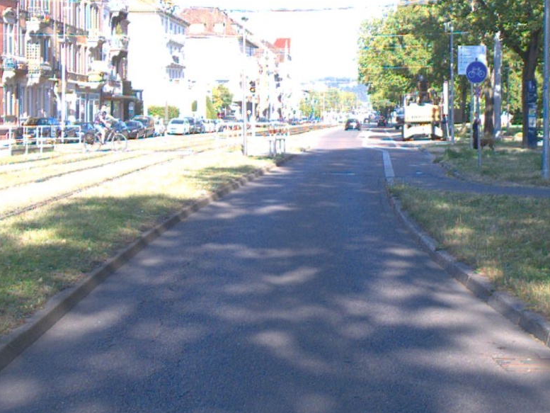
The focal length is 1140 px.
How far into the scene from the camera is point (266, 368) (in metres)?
7.35

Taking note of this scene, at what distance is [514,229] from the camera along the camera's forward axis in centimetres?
1473

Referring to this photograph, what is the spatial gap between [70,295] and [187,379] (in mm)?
2694

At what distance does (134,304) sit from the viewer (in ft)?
31.8

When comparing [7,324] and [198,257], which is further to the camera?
[198,257]

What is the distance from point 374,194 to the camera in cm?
2367

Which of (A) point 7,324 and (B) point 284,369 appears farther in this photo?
(A) point 7,324

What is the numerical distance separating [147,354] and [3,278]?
2337 mm

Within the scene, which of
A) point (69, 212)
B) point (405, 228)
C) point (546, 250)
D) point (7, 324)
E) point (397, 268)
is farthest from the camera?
point (405, 228)

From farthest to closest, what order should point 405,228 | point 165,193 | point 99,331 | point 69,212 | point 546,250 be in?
point 165,193 → point 405,228 → point 69,212 → point 546,250 → point 99,331

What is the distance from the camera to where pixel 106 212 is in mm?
15833

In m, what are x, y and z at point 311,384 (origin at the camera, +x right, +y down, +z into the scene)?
(0.22, 1.01, 6.95)

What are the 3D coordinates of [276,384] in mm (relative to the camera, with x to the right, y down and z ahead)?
(8, 1009, 6933)

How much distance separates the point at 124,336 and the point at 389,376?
2259mm

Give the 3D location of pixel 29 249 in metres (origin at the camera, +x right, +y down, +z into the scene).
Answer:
(-2.44, 0.40, 11.42)

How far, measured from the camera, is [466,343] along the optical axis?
27.1 ft

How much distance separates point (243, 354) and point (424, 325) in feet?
5.69

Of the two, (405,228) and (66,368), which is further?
(405,228)

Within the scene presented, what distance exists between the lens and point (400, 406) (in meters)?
6.40

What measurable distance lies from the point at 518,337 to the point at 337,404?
8.05ft

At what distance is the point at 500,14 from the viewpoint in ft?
163

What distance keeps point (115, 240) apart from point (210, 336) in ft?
15.4

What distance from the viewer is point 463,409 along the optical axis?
628 centimetres
